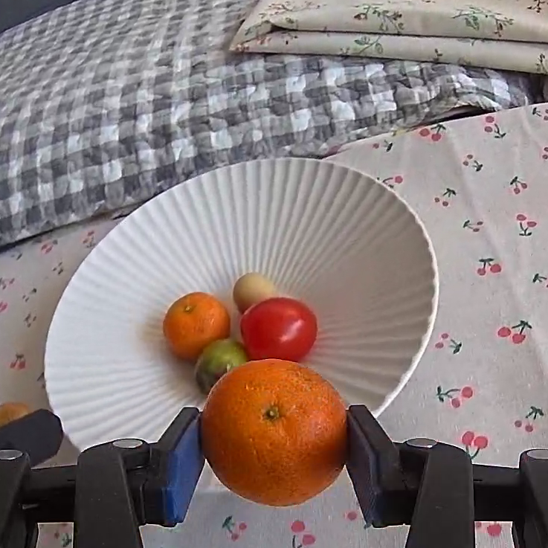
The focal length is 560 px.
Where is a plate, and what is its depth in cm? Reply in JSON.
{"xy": [338, 243], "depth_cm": 30.8}
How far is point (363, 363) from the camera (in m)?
0.249
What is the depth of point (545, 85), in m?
0.369
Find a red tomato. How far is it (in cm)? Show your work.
Pixel: (276, 327)
Edges: (240, 326), (317, 331)
Size in pixels = √((317 − 240)² + (331 − 326)²) = 77 px
True size ≈ 3.8 cm
Distance = focal length × true size ÷ size in pixels = 560 × 3.8 ÷ 77 = 27.6 cm
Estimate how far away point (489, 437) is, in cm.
23.5
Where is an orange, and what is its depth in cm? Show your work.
Pixel: (272, 421)
Edges: (273, 359), (273, 505)
Size in pixels = 505 − 359 = 146 px
True size ≈ 3.5 cm
Distance = focal length × true size ÷ size in pixels = 560 × 3.5 ÷ 146 = 13.4 cm
